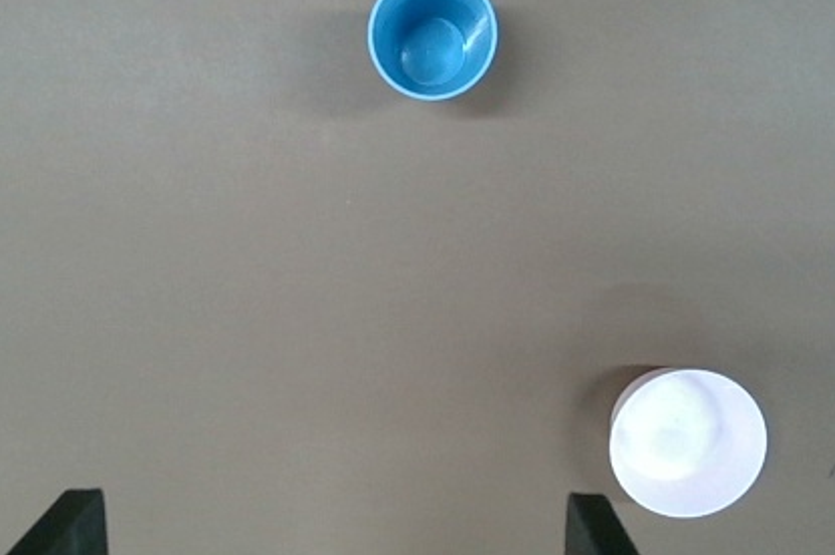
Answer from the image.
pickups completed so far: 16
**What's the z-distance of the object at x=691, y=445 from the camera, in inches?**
24.9

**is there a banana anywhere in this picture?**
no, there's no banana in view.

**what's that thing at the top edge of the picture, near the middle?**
a blue cup

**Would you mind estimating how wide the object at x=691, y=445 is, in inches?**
4.9

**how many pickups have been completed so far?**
16 pickups have been completed so far.

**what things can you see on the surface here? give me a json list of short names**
["blue cup", "white cup"]

